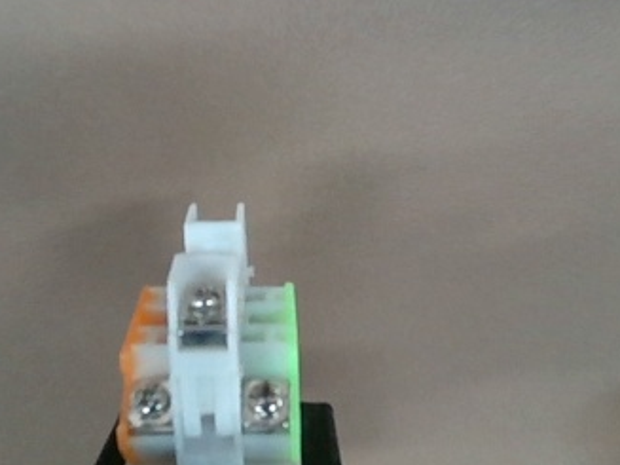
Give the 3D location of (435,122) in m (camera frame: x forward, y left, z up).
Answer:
(0.178, -0.030, 0.027)

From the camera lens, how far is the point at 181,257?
12.8 centimetres

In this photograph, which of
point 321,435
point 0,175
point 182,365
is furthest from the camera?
point 0,175

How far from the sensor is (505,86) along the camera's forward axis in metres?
0.177

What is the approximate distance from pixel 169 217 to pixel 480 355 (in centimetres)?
9.2

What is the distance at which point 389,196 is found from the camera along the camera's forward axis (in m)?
0.184

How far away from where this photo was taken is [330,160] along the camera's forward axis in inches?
7.02

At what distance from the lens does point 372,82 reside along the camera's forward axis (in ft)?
0.565

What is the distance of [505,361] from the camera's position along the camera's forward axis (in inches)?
8.10

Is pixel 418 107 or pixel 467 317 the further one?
pixel 467 317

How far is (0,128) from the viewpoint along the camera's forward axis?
0.166 m

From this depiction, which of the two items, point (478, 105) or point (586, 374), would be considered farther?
point (586, 374)

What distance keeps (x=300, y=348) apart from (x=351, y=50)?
79mm

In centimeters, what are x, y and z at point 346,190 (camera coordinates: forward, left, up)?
(18.2, -0.9, 1.1)

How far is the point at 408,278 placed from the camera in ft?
0.633

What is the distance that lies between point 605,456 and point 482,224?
8.5 cm

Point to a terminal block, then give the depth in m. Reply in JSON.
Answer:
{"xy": [217, 418], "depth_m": 0.118}

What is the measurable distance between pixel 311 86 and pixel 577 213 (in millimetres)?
77
